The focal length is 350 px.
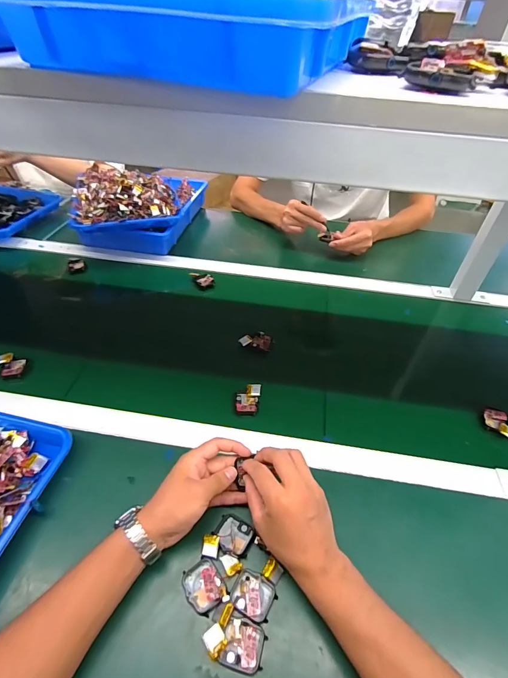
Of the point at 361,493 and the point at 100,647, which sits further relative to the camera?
the point at 361,493

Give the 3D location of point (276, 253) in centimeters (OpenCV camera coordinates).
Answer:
(6.0, -22.4, 90.5)

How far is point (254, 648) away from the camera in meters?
0.333

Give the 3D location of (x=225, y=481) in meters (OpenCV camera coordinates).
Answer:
(-0.033, 0.168, 0.408)

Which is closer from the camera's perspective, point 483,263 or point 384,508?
point 384,508

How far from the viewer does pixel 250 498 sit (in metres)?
0.392

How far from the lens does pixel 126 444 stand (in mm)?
483

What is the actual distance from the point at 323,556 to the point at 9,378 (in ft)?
1.734

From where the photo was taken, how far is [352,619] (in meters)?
0.312

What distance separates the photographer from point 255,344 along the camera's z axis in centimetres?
62.4

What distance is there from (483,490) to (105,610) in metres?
0.466

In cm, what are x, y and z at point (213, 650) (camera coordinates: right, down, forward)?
(-3.8, 29.7, 32.8)

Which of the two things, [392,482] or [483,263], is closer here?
[392,482]

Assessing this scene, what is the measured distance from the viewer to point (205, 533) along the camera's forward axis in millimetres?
403

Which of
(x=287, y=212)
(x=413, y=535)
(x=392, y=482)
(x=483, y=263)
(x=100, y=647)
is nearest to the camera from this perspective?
(x=100, y=647)

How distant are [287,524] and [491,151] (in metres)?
0.352

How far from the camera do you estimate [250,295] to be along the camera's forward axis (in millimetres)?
770

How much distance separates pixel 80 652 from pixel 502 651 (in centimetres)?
40.9

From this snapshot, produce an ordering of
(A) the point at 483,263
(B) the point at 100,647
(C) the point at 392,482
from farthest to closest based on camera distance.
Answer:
(A) the point at 483,263 → (C) the point at 392,482 → (B) the point at 100,647

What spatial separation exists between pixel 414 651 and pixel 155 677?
0.239 metres

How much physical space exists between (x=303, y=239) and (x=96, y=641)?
96.2 centimetres

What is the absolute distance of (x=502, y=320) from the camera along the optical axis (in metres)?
0.741

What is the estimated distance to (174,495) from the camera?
36.8 centimetres
